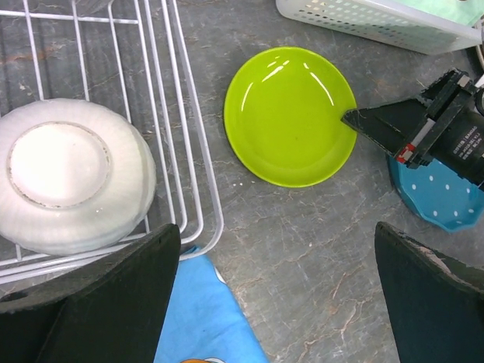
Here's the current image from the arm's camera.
Q: Horizontally speaking, would a leftward step take the gripper away from the blue dotted plate at (x=440, y=196)?
(A) No
(B) Yes
A: B
Q: Quick one: is the white dish rack at (x=8, y=272) farther from the lens than the lime-green plate at (x=290, y=99), or closer?
(A) closer
(B) farther
A: A
Q: Does the hand show up to the left of the blue cloth at (x=207, y=343) in the frame?
(A) Yes
(B) No
A: B
Q: depth check: moving the blue dotted plate at (x=440, y=196) to the white dish rack at (x=8, y=272), does it go closer to the camera or farther from it?
(A) closer
(B) farther
A: A
Q: In the photo, does the lime-green plate at (x=290, y=99) lie right or left of the blue cloth at (x=207, y=343)?
(A) right
(B) left
A: A
Q: With respect to the blue cloth at (x=207, y=343), where is the blue dotted plate at (x=440, y=196) in depth from the camera: farther or closer?
(A) farther
(B) closer
A: A
